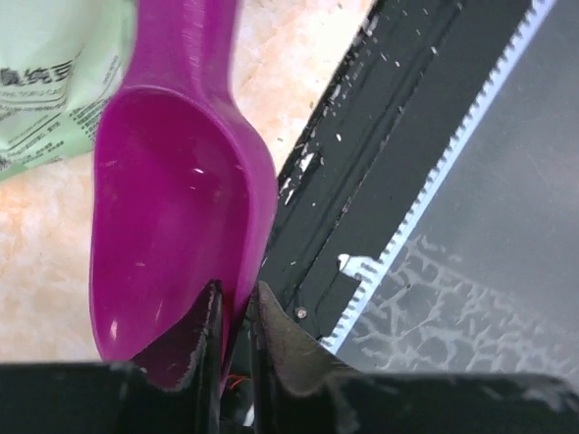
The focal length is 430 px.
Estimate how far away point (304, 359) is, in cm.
8.0
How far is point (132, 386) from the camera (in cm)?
3.3
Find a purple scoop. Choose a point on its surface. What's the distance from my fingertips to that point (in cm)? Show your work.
Where the fingertips would meet: pixel (237, 291), depth: about 14.9 cm
Purple scoop: pixel (185, 182), depth: about 14.9 cm
Forward = object depth - fingertip depth = 14.9 - 14.9 = 0.0 cm
Right of the fingertips: about -1.8 cm
Down from the fingertips: about -3.8 cm
Straight-line distance = sqrt(forward^2 + right^2 + down^2) = sqrt(0.0^2 + (-1.8)^2 + (-3.8)^2) = 4.2 cm
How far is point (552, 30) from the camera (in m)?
0.36
